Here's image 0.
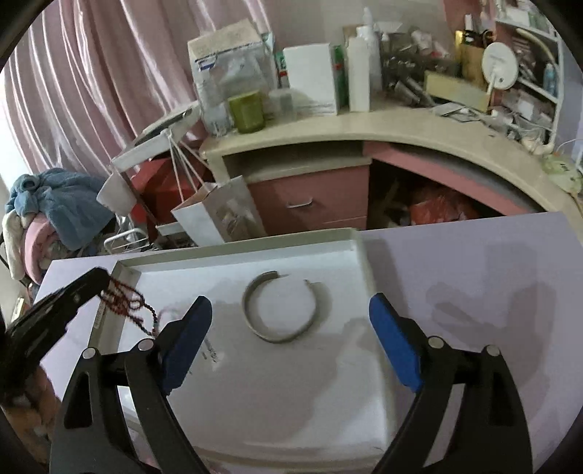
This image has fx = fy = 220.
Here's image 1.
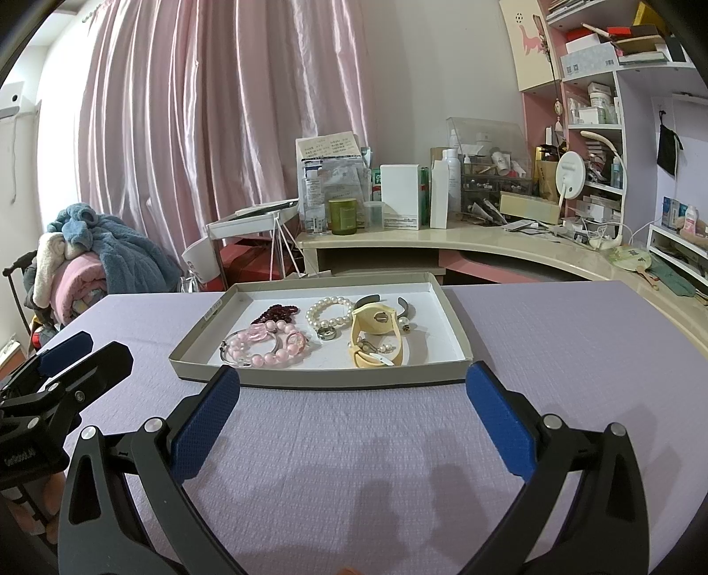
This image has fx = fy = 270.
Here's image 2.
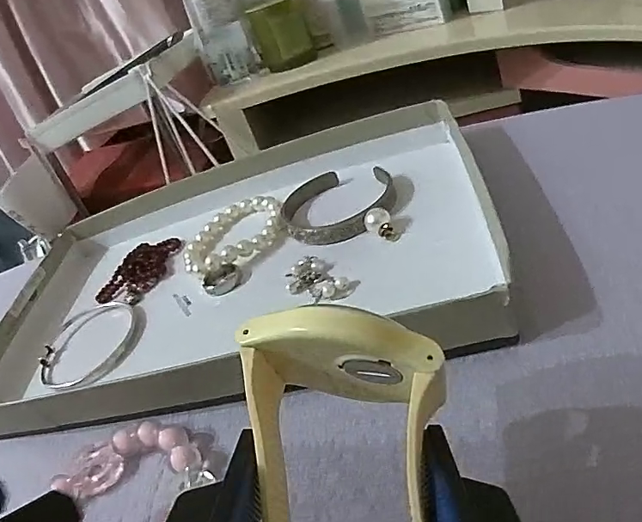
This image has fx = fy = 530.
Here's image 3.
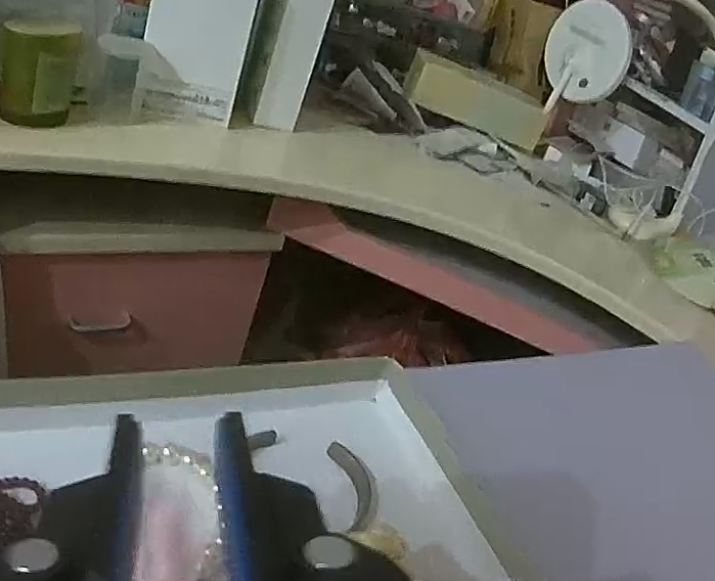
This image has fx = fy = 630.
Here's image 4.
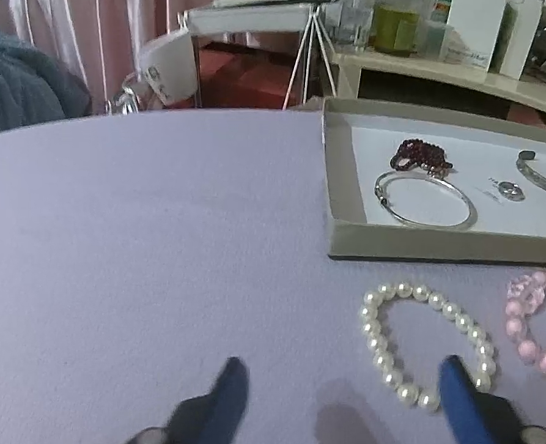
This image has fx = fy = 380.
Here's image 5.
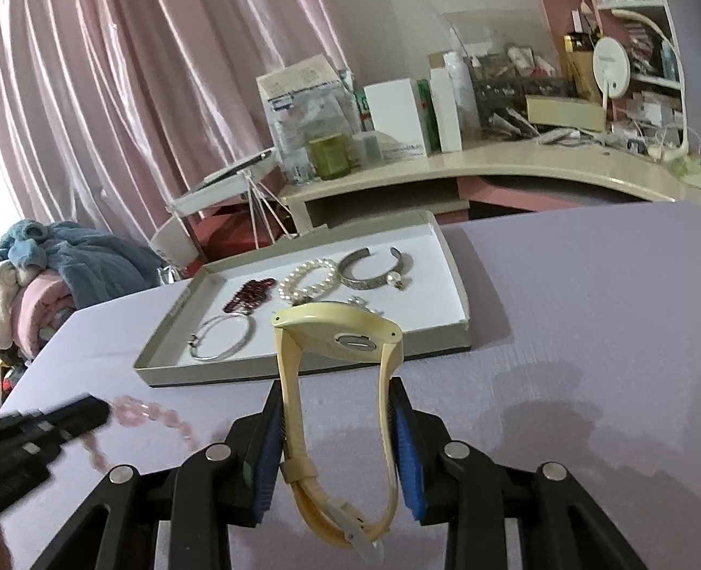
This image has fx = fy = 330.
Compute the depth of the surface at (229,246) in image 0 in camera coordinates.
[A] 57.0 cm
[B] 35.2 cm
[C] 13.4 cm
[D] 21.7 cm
D
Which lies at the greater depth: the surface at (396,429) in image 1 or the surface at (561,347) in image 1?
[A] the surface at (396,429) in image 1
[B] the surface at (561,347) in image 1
B
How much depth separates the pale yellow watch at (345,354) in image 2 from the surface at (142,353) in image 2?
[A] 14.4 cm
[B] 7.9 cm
A
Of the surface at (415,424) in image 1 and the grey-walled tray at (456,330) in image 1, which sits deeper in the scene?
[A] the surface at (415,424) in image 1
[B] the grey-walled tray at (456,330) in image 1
B
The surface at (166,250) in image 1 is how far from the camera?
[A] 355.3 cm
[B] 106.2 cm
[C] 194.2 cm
B
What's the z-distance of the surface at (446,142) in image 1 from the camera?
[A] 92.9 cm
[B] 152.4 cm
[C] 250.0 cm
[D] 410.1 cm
A
